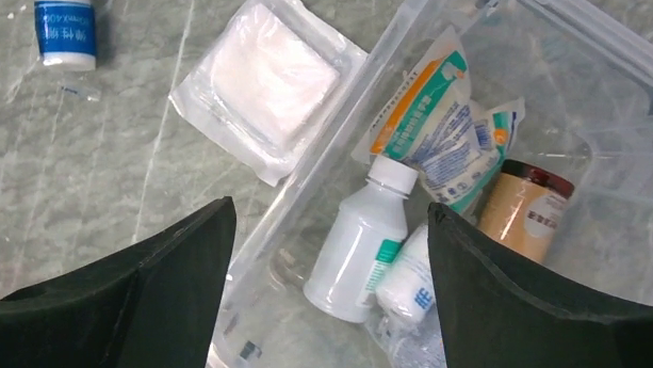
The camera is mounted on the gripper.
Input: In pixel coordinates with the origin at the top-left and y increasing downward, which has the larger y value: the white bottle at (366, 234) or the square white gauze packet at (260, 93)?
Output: the white bottle
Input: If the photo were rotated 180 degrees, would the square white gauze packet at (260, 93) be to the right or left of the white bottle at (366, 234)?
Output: right
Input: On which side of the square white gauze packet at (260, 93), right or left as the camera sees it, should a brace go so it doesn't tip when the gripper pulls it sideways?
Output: right
